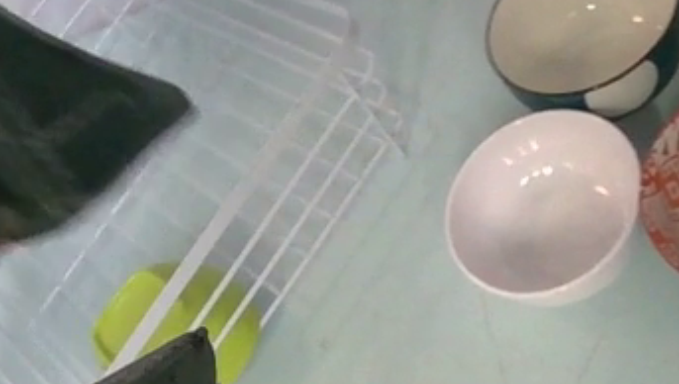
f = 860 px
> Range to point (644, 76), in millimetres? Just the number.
439
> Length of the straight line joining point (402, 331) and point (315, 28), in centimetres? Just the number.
27.4
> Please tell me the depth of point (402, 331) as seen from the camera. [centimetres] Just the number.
51.5
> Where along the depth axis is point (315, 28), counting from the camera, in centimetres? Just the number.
68.2
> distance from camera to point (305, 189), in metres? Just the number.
0.615
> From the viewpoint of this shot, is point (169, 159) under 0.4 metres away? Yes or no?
No.
